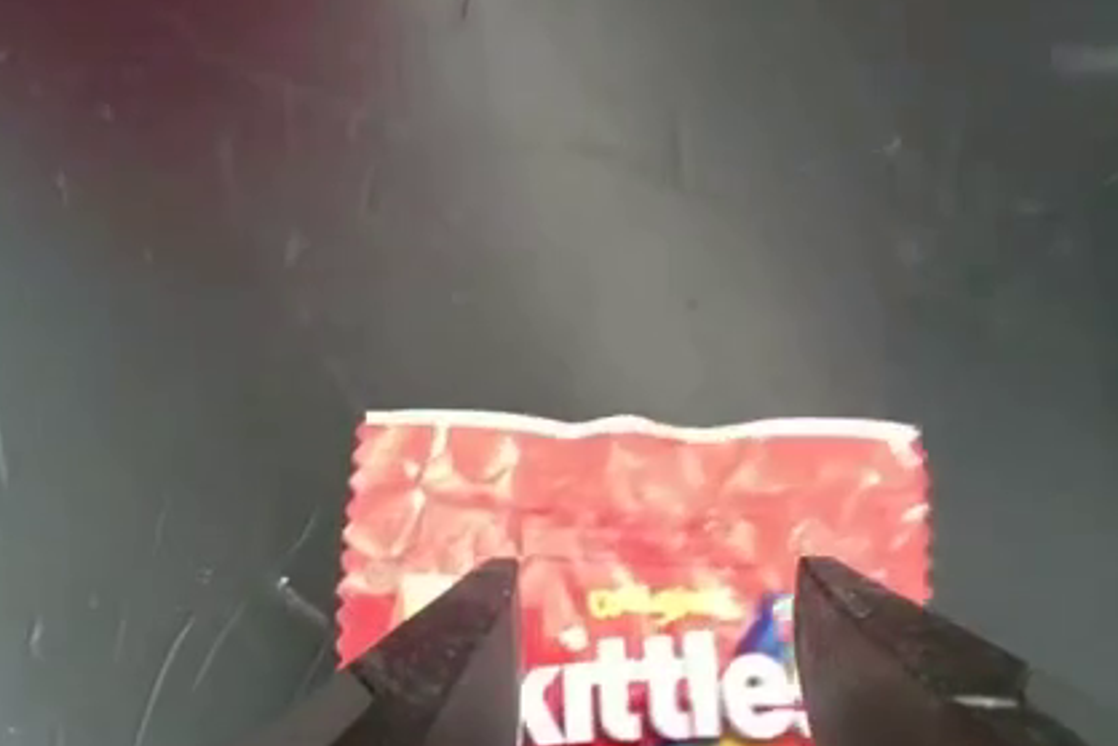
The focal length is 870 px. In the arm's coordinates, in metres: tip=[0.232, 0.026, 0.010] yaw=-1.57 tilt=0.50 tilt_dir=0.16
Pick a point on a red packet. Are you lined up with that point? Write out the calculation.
Red packet: pixel (653, 517)
Where the gripper would land: (663, 598)
Offset right in the image ≈ -0.001 m
Offset up in the image ≈ 0.012 m
Image right, in the arm's axes = (cos(yaw), sin(yaw)) = (cos(-1.57), sin(-1.57)) = (0.001, -1.000)
Image up, in the arm's axes = (-sin(yaw), cos(yaw)) = (1.000, 0.001)
Move = offset right × image right + offset up × image up = -0.001 × (0.001, -1.000) + 0.012 × (1.000, 0.001) = (0.012, 0.001) m
Goal = tip + move = (0.232, 0.026) + (0.012, 0.001) = (0.244, 0.027) m
Distance to move = √(0.012² + 0.001²) = 0.012 m
Lined up (within 0.02 m)? 0.012 < 0.02, so yes
